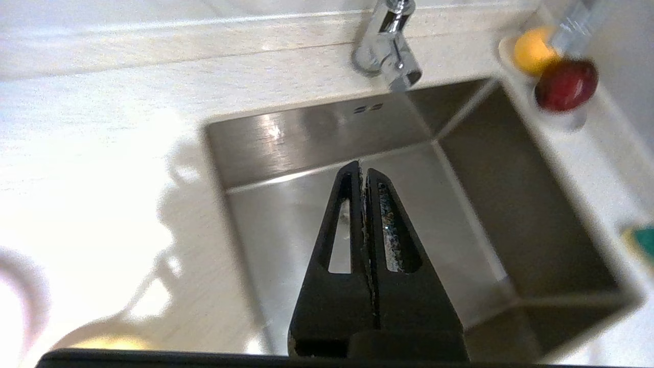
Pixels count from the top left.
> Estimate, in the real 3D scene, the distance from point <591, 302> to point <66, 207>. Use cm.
71.1
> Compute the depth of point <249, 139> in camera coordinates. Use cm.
49.3
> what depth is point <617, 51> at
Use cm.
52.3
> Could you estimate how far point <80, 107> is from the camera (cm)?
37.8
